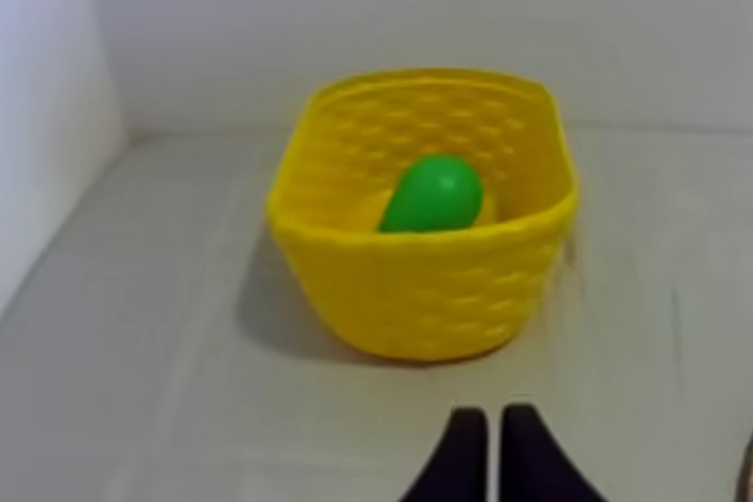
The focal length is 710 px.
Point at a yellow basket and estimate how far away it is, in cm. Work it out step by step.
Position in the image: (425, 297)
Opposite edges: (268, 215), (572, 215)
Span in the image = 572 - 268 = 304 px
Actual span ≈ 18.2 cm
Depth = focal length × actual span / span in the image = 710 × 18.2 / 304 = 42.5 cm
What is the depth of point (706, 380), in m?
0.460
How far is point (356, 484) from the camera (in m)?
0.410
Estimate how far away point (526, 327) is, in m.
0.510
